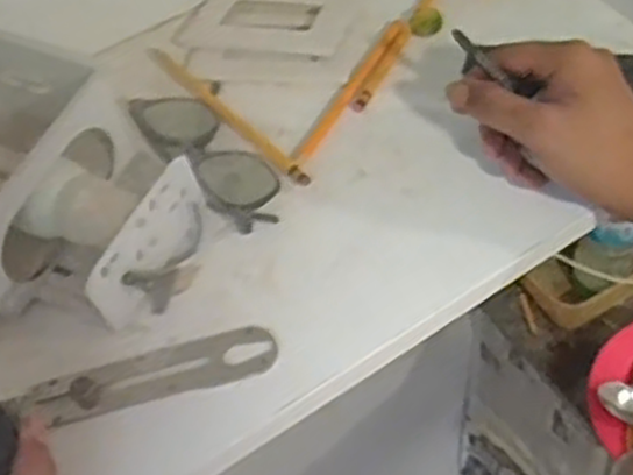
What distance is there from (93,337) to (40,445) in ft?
0.28

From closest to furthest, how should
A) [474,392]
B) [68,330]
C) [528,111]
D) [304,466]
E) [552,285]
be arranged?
1. [528,111]
2. [68,330]
3. [552,285]
4. [474,392]
5. [304,466]

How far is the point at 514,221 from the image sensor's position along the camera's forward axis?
533 mm

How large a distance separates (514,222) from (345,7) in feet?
0.79

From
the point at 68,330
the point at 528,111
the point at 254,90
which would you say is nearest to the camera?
the point at 528,111

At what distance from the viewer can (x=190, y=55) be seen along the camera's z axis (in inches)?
25.75

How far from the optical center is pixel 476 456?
1634 mm

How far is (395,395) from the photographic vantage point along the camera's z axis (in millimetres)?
1936

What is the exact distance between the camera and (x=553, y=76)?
50.6 cm

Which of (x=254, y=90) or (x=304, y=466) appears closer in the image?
(x=254, y=90)

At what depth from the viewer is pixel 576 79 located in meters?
0.49

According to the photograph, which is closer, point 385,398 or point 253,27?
point 253,27

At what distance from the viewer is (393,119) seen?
0.60 meters

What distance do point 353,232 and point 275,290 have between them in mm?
56

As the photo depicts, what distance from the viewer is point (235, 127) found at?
23.81 inches

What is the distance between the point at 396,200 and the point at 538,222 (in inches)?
3.34

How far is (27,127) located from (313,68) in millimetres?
196

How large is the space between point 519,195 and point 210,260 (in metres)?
0.19

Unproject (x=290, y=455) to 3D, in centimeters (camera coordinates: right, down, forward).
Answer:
(-4.8, 43.8, 191.5)

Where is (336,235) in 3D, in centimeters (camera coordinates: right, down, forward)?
(1.2, -0.1, 53.7)

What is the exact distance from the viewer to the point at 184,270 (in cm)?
55.0

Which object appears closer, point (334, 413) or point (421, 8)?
point (421, 8)

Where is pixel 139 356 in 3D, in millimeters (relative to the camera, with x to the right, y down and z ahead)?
(-96, 64, 524)
